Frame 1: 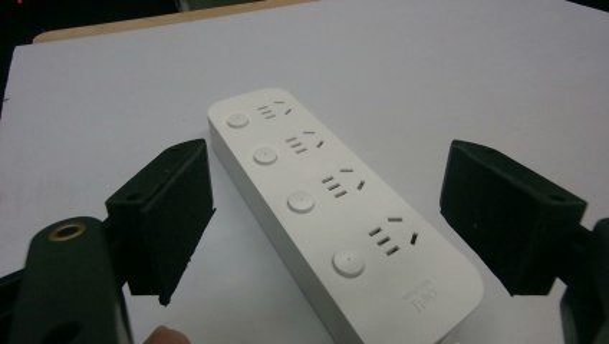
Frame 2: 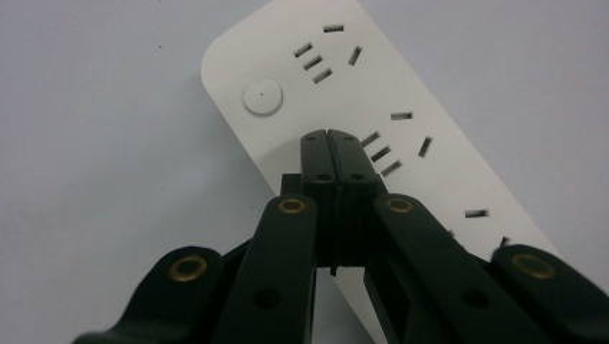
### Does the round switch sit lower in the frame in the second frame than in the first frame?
No

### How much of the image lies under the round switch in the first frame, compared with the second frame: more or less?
Less

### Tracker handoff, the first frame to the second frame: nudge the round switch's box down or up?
Up

